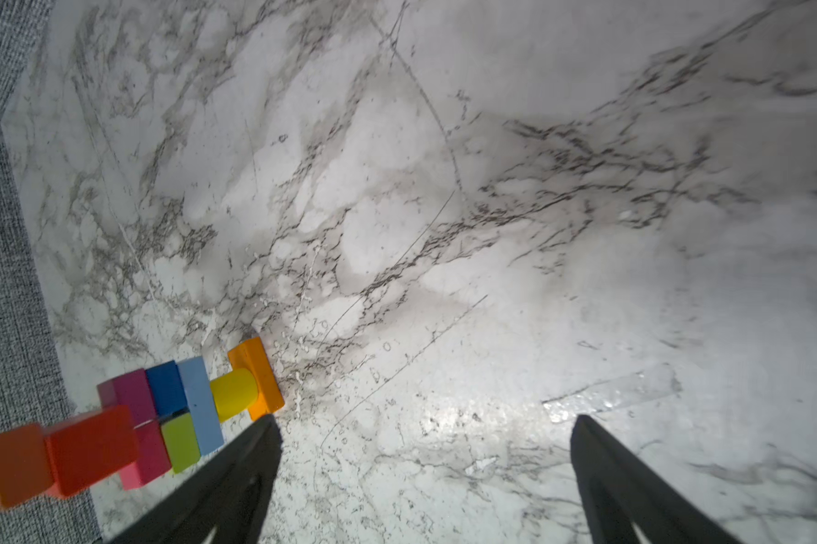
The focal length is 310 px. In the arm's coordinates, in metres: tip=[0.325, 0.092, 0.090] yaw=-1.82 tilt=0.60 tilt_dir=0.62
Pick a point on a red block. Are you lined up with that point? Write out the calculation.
Red block: pixel (93, 442)
Going straight down, the gripper lands at: (492, 346)
Offset right in the picture ≈ -0.175 m
Offset up in the picture ≈ -0.041 m
Picture right, in the arm's axes = (cos(yaw), sin(yaw)) = (cos(-1.82), sin(-1.82)) = (-0.247, -0.969)
Picture up, in the arm's axes = (-sin(yaw), cos(yaw)) = (0.969, -0.247)
Move = offset right · picture right + offset up · picture up = -0.175 · (-0.247, -0.969) + (-0.041) · (0.969, -0.247) = (0.003, 0.180) m
Goal = tip + move = (0.325, 0.092) + (0.003, 0.180) = (0.328, 0.272) m
Distance to move = √(0.003² + 0.180²) = 0.180 m
Lined up (within 0.02 m)? 0.180 ≥ 0.02, so no
